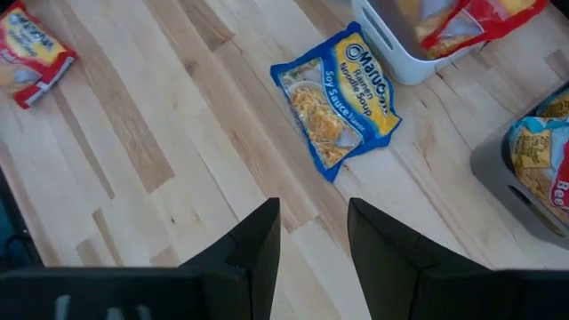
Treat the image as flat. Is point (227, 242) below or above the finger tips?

Below

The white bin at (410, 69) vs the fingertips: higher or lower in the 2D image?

Higher

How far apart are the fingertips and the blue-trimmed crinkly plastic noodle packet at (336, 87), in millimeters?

Around 246 millimeters

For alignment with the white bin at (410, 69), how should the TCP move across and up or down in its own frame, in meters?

Right: 0.116 meters, up: 0.040 meters

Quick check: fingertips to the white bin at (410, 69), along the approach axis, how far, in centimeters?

Around 21.5 centimeters

